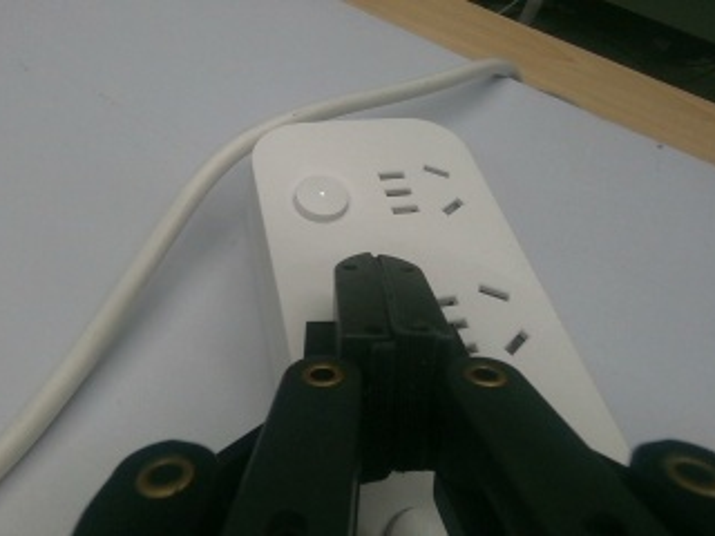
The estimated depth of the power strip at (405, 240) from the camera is 5 inches.
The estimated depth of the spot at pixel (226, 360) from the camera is 5 inches.
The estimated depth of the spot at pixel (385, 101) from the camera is 8 inches.
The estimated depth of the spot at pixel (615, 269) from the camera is 7 inches.
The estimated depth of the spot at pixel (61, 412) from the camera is 5 inches.
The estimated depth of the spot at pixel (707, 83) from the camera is 69 inches.
